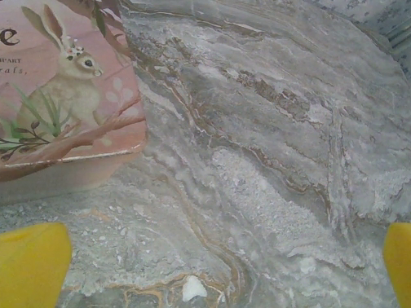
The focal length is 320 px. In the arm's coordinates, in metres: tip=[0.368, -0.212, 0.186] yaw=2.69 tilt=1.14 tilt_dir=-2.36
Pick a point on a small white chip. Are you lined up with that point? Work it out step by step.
Small white chip: at (194, 287)
Going straight down, the gripper lands at: (74, 285)
Gap right in the image ≈ 0.090 m
Gap up in the image ≈ 0.005 m
Image right, in the arm's axes = (cos(yaw), sin(yaw)) = (cos(2.69), sin(2.69)) = (-0.900, 0.436)
Image up, in the arm's axes = (-sin(yaw), cos(yaw)) = (-0.436, -0.900)
Move = gap right × image right + gap up × image up = 0.090 × (-0.900, 0.436) + 0.005 × (-0.436, -0.900) = (-0.083, 0.035) m
New position = tip + move = (0.368, -0.212) + (-0.083, 0.035) = (0.285, -0.177) m
Length of the move = √((-0.083)² + 0.035²) = 0.090 m
Lined up (within 0.02 m)? 0.090 ≥ 0.02, so no
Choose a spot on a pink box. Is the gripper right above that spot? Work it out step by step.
Pink box: at (39, 71)
Going straight down, the gripper lands at: (74, 285)
Gap right in the image ≈ -0.062 m
Gap up in the image ≈ 0.090 m
Image right, in the arm's axes = (cos(yaw), sin(yaw)) = (cos(2.69), sin(2.69)) = (-0.900, 0.436)
Image up, in the arm's axes = (-sin(yaw), cos(yaw)) = (-0.436, -0.900)
Move = gap right × image right + gap up × image up = -0.062 × (-0.900, 0.436) + 0.090 × (-0.436, -0.900) = (0.017, -0.108) m
New position = tip + move = (0.368, -0.212) + (0.017, -0.108) = (0.385, -0.320) m
Length of the move = √(0.017² + (-0.108)²) = 0.109 m
Lined up (within 0.02 m)? 0.109 ≥ 0.02, so no
